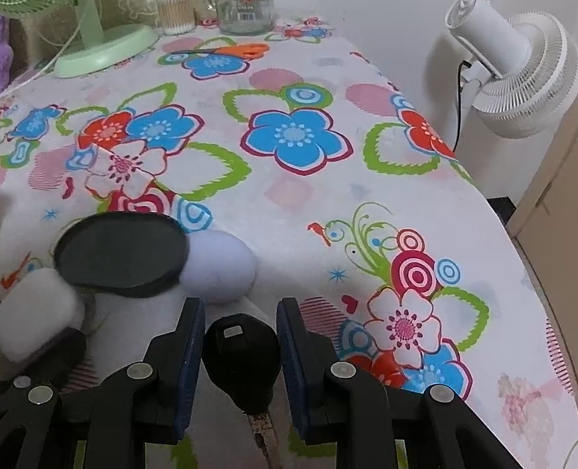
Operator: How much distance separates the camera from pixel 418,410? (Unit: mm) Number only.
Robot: 72
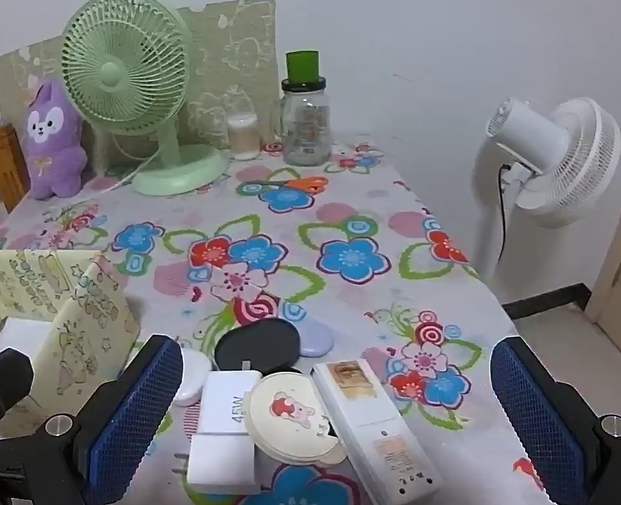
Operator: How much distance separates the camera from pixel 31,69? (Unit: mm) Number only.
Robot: 586
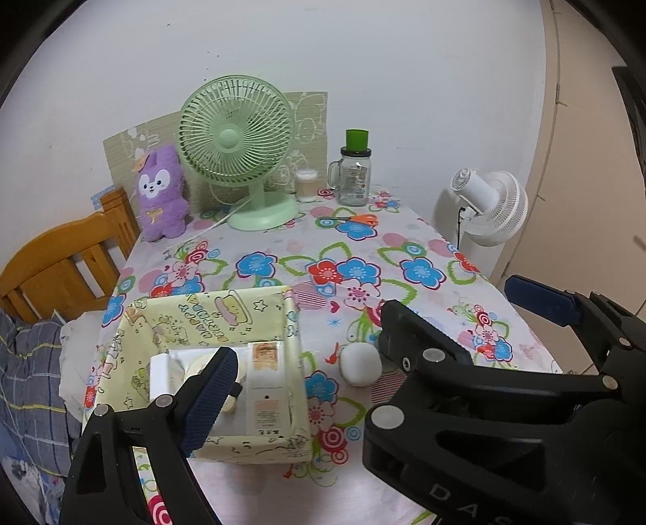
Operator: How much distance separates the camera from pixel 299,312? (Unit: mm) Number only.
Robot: 344
